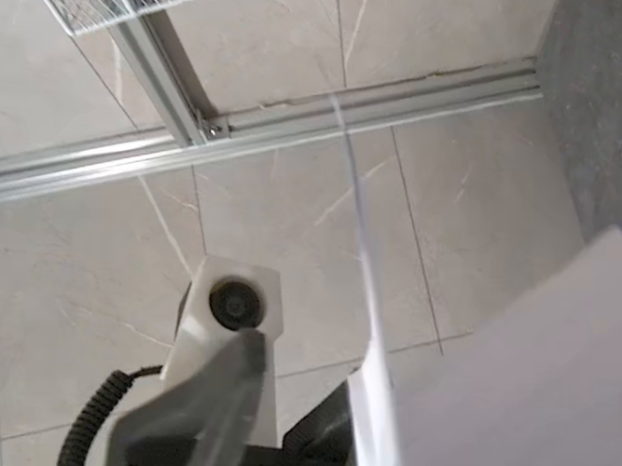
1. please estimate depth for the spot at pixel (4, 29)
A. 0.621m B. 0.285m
A. 0.621m
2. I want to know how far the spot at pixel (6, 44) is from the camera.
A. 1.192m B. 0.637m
B. 0.637m
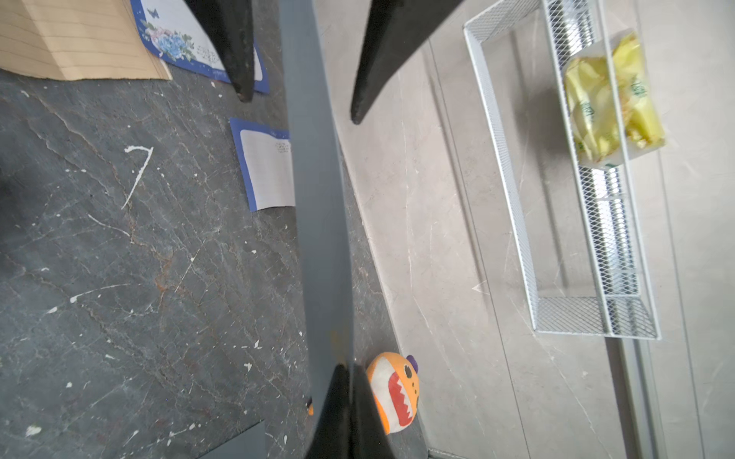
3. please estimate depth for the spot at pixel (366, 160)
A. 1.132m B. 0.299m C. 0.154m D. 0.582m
D. 0.582m
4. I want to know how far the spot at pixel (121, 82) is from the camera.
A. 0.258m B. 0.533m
A. 0.258m
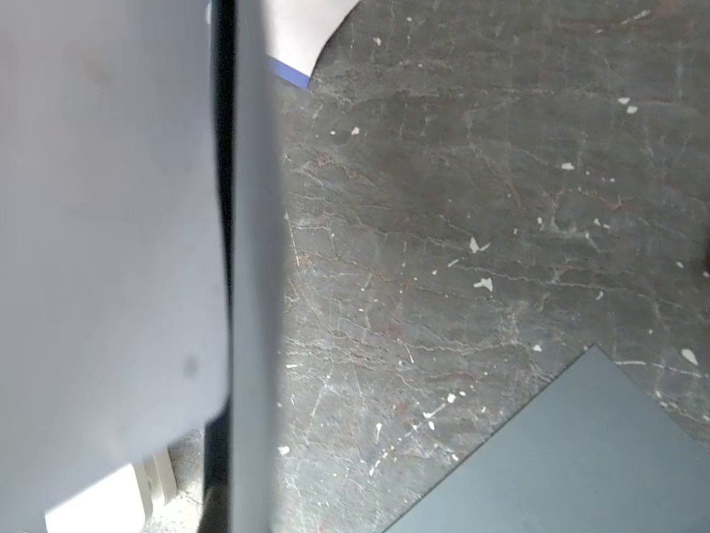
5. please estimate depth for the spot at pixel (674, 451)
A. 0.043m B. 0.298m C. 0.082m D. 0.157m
B. 0.298m
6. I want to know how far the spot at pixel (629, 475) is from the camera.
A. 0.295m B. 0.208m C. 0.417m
A. 0.295m
